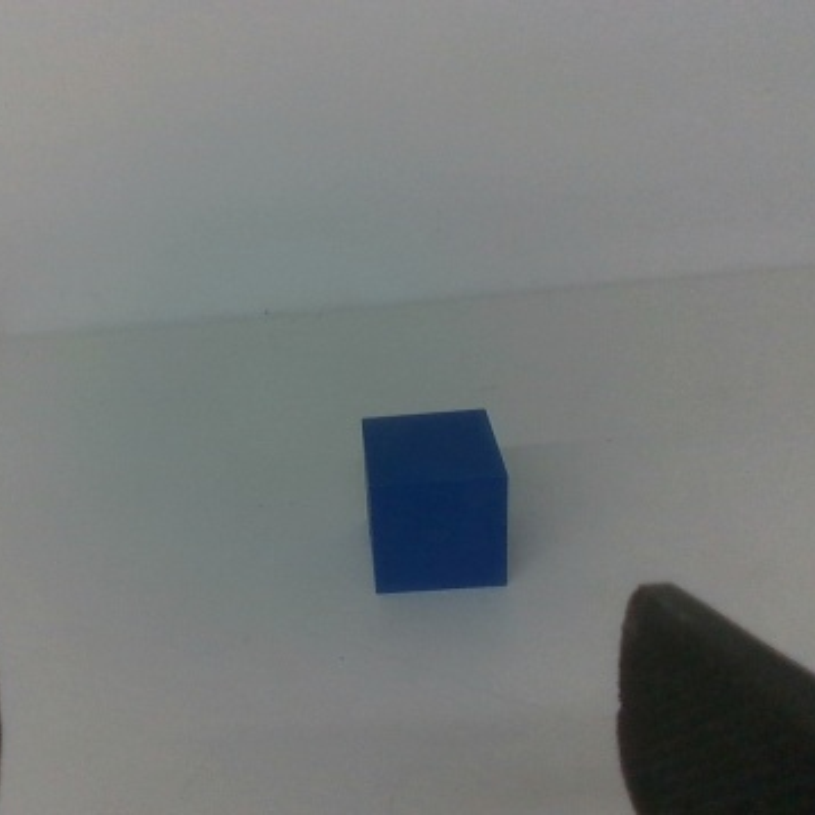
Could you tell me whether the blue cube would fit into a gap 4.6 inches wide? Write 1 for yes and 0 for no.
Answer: 1
